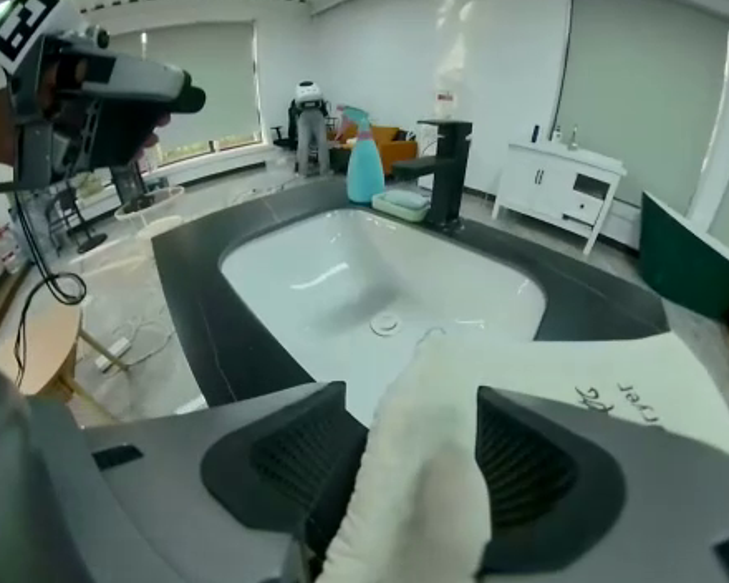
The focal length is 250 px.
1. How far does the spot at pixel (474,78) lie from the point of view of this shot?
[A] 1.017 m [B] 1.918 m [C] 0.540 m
B
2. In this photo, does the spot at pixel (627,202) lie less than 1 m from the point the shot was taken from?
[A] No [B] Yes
A
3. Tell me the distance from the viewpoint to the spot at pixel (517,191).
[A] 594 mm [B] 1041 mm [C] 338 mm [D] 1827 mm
D
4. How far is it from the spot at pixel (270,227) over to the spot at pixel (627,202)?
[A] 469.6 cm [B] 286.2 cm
B
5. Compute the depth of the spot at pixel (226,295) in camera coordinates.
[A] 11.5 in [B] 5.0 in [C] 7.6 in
A
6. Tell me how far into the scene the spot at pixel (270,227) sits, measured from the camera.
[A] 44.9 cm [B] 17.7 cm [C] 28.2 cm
A
